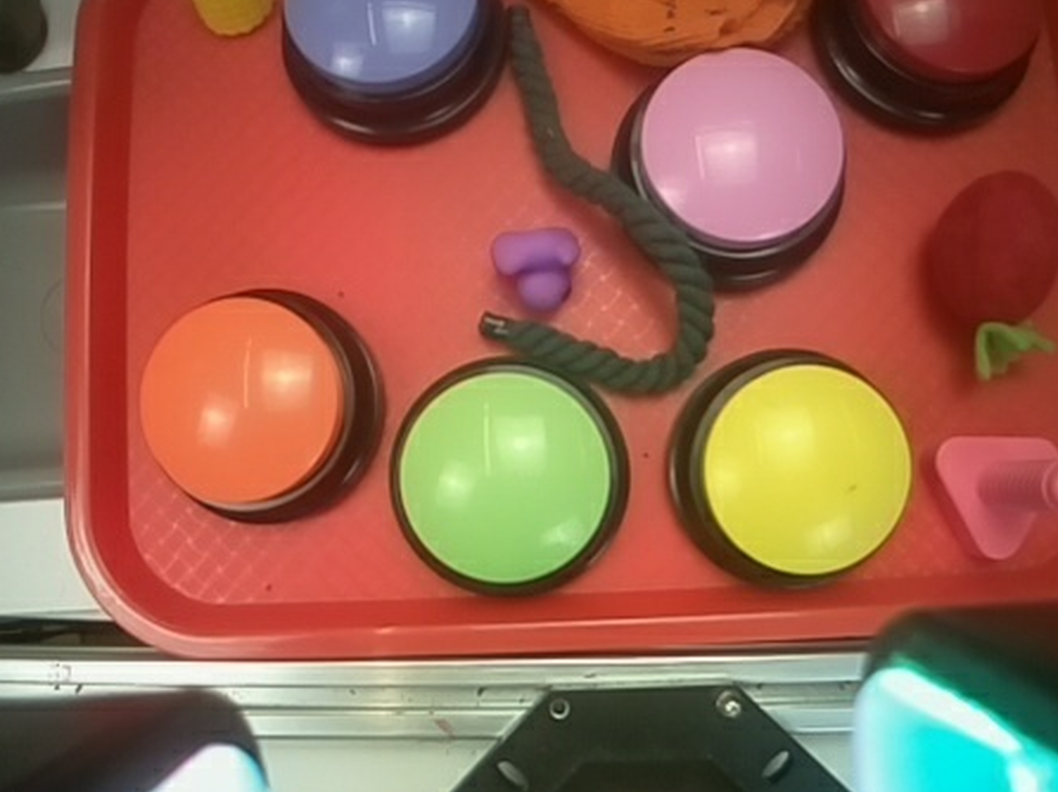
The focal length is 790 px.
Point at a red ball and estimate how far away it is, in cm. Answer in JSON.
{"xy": [995, 243], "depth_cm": 26.0}
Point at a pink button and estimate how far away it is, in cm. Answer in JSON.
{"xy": [741, 148], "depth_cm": 26.6}
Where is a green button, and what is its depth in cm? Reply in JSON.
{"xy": [508, 473], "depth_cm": 25.9}
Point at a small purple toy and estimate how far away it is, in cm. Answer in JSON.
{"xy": [542, 264], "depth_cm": 27.5}
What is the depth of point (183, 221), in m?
0.300
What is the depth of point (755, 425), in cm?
26.4
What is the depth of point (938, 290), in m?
0.284
